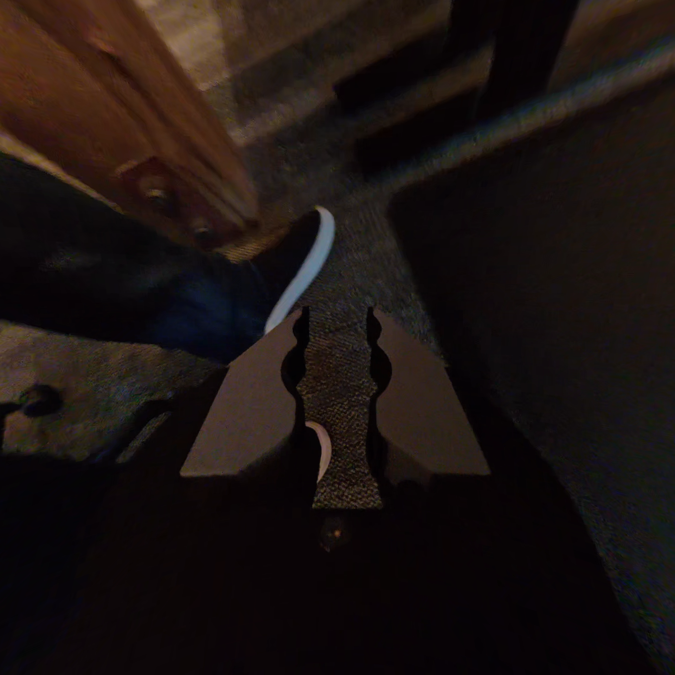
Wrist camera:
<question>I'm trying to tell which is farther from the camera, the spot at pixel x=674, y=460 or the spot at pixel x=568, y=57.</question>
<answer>The spot at pixel x=568, y=57.</answer>
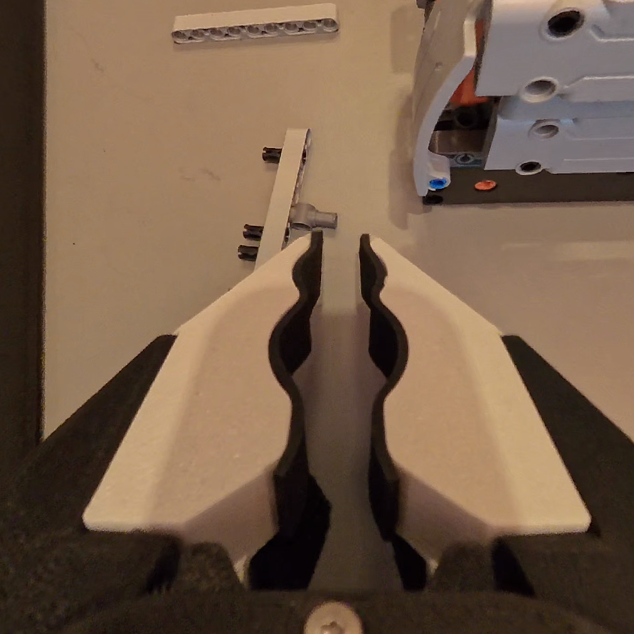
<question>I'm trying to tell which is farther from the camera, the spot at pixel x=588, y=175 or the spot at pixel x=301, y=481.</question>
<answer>The spot at pixel x=588, y=175.</answer>
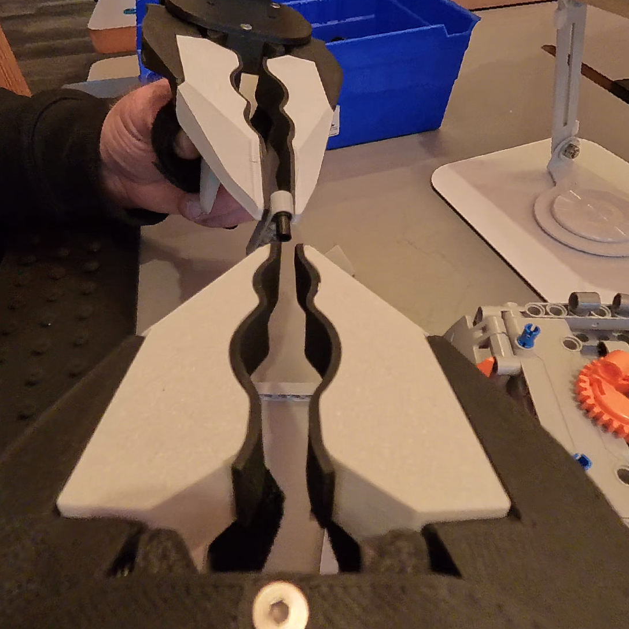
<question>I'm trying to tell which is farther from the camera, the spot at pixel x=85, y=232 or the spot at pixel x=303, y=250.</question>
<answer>The spot at pixel x=85, y=232.</answer>
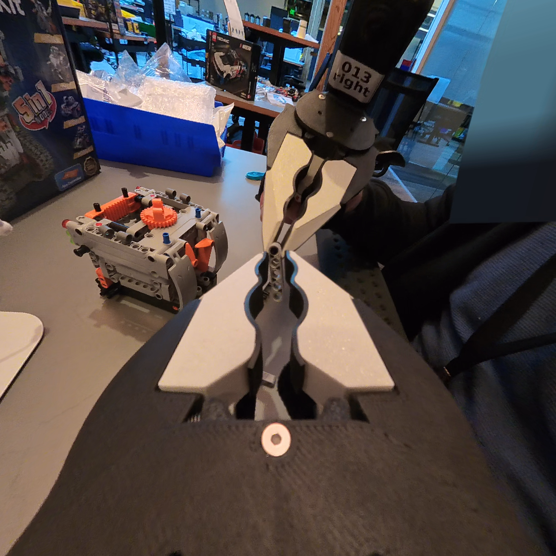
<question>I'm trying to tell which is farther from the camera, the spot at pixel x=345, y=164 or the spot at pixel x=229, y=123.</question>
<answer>The spot at pixel x=229, y=123.</answer>
